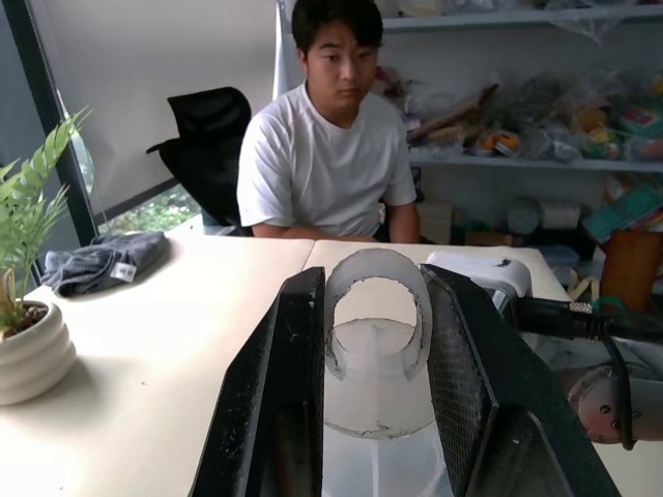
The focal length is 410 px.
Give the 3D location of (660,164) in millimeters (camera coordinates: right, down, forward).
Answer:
(1044, -283, 1272)

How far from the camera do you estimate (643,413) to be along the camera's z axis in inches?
8.68

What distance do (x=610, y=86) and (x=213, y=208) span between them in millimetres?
1396

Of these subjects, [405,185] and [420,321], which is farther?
[405,185]

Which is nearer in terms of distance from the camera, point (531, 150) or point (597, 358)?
point (597, 358)

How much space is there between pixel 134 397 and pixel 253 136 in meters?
0.65

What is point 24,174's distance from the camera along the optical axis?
0.34 m

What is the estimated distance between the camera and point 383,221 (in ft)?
3.63

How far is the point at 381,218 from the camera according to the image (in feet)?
3.62

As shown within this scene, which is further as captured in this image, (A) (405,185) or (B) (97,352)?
(A) (405,185)

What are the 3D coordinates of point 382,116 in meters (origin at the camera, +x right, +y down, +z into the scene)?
(0.124, -0.328, 0.976)

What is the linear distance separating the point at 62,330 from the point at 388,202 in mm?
810

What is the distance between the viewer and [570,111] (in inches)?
55.46

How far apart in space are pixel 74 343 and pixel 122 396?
0.12 meters

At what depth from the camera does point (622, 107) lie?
4.558 ft

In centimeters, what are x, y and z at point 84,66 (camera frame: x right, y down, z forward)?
(-58.4, -44.4, 95.4)

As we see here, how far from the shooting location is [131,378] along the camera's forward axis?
414mm

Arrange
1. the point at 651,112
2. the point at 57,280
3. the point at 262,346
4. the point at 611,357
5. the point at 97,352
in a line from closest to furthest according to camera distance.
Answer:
the point at 262,346 → the point at 611,357 → the point at 97,352 → the point at 57,280 → the point at 651,112

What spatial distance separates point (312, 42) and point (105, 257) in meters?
0.57

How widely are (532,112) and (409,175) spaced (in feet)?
2.43

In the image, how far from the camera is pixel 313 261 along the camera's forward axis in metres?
0.65

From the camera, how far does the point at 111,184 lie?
3.426 feet

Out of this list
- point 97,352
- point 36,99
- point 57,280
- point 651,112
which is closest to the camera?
point 97,352
